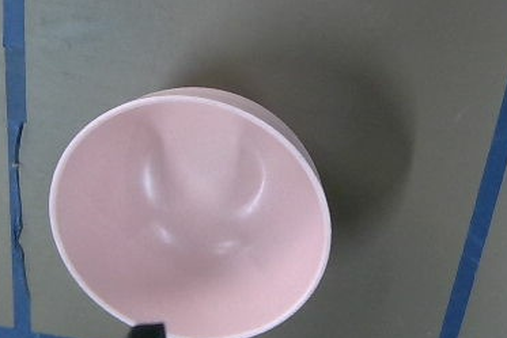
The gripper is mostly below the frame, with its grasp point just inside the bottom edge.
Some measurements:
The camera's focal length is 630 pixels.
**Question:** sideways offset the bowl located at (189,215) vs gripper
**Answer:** left by 7.4 centimetres

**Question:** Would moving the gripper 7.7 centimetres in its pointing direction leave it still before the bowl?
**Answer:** yes

